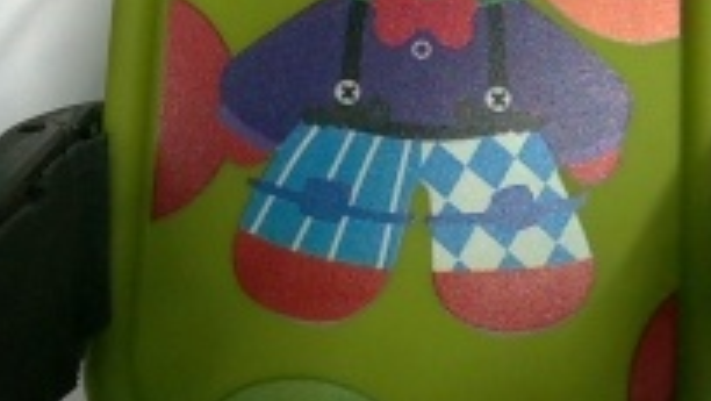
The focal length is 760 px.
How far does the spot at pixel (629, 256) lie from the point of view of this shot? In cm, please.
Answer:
Roughly 8.6 cm
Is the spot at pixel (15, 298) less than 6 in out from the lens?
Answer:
Yes
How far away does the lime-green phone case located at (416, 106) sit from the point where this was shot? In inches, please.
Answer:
Roughly 3.4 in
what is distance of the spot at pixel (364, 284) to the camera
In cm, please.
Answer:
Roughly 8.7 cm
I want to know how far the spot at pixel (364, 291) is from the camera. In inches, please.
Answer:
Roughly 3.4 in
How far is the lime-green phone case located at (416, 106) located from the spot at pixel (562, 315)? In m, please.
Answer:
Roughly 0.028 m
